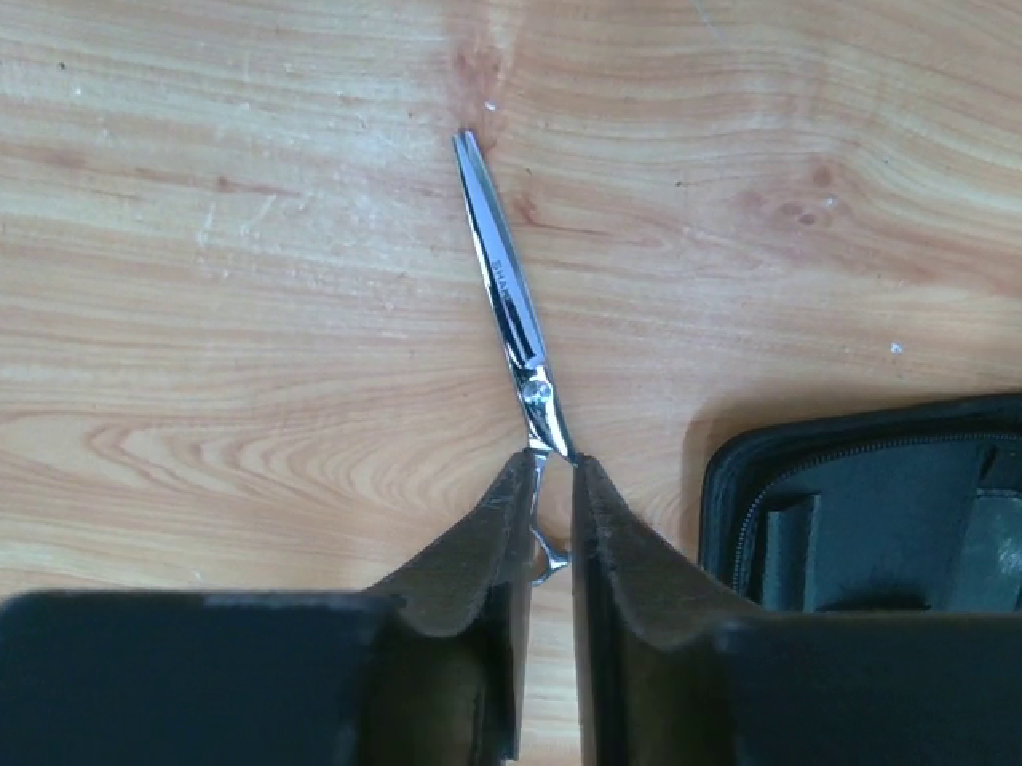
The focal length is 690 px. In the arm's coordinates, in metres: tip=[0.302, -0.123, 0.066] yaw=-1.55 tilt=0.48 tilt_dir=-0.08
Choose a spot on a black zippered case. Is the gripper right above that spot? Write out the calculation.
Black zippered case: pixel (1010, 501)
Going straight down, the gripper lands at: (543, 372)
Error right in the picture: about 0.151 m
Error up in the picture: about -0.045 m
Picture right, in the arm's axes = (cos(yaw), sin(yaw)) = (cos(-1.55), sin(-1.55)) = (0.021, -1.000)
Picture up, in the arm's axes = (-sin(yaw), cos(yaw)) = (1.000, 0.021)
Move = error right * picture right + error up * picture up = 0.151 * (0.021, -1.000) + (-0.045) * (1.000, 0.021) = (-0.042, -0.152) m
Goal = tip + move = (0.302, -0.123) + (-0.042, -0.152) = (0.260, -0.275) m
Length of the move = sqrt((-0.042)^2 + (-0.152)^2) = 0.158 m
Lined up (within 0.02 m)? 0.158 >= 0.02, so no
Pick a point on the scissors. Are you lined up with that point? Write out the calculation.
Scissors: pixel (505, 288)
Going straight down, the gripper lands at: (543, 372)
Error right in the picture: about -0.010 m
Error up in the picture: about 0.025 m
Picture right, in the arm's axes = (cos(yaw), sin(yaw)) = (cos(-1.55), sin(-1.55)) = (0.021, -1.000)
Picture up, in the arm's axes = (-sin(yaw), cos(yaw)) = (1.000, 0.021)
Move = error right * picture right + error up * picture up = -0.010 * (0.021, -1.000) + 0.025 * (1.000, 0.021) = (0.025, 0.011) m
Goal = tip + move = (0.302, -0.123) + (0.025, 0.011) = (0.327, -0.112) m
Length of the move = sqrt(0.025^2 + 0.011^2) = 0.027 m
Lined up (within 0.02 m)? 0.027 >= 0.02, so no
